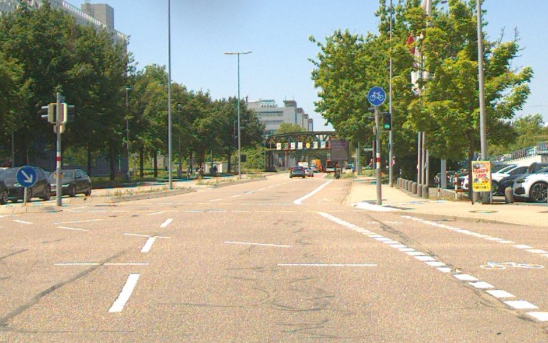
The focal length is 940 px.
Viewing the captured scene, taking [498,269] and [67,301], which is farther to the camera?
[498,269]

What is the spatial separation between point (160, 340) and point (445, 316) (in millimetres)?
2662

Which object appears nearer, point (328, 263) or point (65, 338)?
point (65, 338)

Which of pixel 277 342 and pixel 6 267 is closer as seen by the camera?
pixel 277 342

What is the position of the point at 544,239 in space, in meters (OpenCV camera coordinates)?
(4.81, 1.16, 16.47)

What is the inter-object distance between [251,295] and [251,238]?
7350 mm

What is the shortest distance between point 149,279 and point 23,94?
222ft

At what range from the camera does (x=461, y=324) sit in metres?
8.43

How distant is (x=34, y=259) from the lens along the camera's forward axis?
14393 mm

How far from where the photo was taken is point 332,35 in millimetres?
65332

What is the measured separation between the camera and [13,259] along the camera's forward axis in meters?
14.4

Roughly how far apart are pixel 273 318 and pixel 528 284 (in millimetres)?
3544

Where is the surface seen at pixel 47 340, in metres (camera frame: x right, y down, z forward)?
(-1.85, 1.32, 8.02)

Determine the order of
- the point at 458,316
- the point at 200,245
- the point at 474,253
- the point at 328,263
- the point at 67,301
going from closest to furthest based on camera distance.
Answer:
the point at 458,316, the point at 67,301, the point at 328,263, the point at 474,253, the point at 200,245

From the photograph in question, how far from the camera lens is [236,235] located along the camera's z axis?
60.6 ft

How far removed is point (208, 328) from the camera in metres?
8.42

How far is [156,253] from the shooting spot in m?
14.8

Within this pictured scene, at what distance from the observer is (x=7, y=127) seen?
2878 inches

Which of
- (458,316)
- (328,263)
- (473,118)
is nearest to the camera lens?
(458,316)

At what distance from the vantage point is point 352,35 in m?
63.8

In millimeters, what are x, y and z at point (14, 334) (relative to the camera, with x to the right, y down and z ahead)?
(-2184, 1310, 8275)

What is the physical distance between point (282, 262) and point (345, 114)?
5221cm

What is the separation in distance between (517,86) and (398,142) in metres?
24.3
